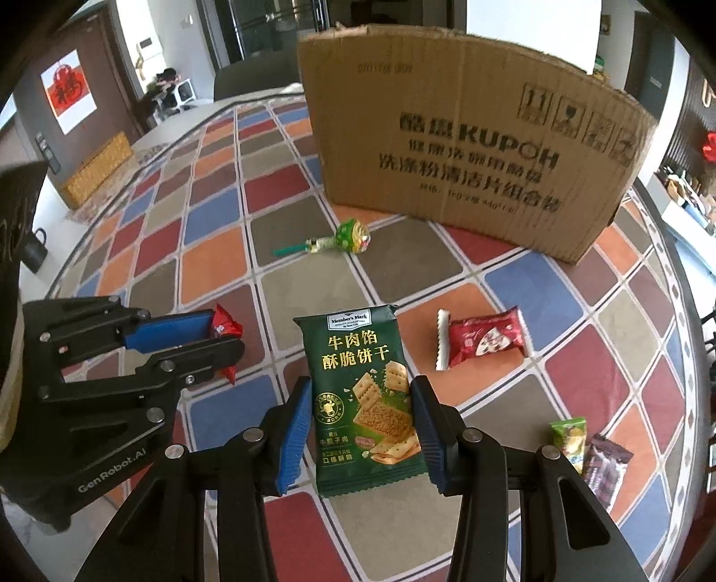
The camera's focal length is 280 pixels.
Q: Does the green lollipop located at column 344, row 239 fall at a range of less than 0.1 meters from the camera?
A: no
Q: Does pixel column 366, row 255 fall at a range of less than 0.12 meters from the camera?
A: no
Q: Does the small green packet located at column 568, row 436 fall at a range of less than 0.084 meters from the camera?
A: no
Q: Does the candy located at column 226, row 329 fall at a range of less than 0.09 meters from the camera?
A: no
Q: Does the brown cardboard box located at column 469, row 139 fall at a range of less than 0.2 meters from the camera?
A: yes
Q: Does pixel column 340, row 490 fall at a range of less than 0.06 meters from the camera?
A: no
